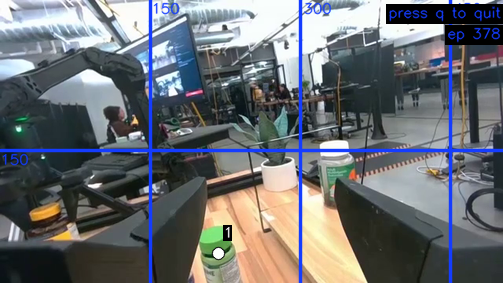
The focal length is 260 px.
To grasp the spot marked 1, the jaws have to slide left.
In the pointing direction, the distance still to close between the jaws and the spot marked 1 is 168 mm.
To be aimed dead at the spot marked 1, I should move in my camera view down.
